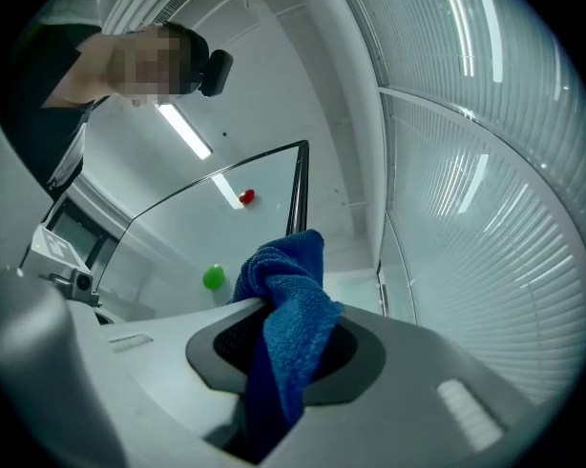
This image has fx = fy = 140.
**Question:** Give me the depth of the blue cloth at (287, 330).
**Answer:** 72 mm from the camera.

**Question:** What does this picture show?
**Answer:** A wide-angle view from a gripper holding a blue cloth in front of a smooth panel with a red and a green object on it, with a person at the upper left.

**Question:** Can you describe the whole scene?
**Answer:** A fisheye camera looks out over a pale gripper with a bunched blue cloth at its front. Beyond it is a smooth panel with a dark edge, with a small red object and a small green one showing against it. A person with a blurred face leans in at the upper left, and ribbed translucent panels curve along the right under bright ceiling lights.

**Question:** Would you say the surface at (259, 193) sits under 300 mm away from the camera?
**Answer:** yes

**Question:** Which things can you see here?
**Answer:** A blue cloth, a dark-framed panel, a red object, a green object, a person, ceiling lights and ribbed translucent panels.

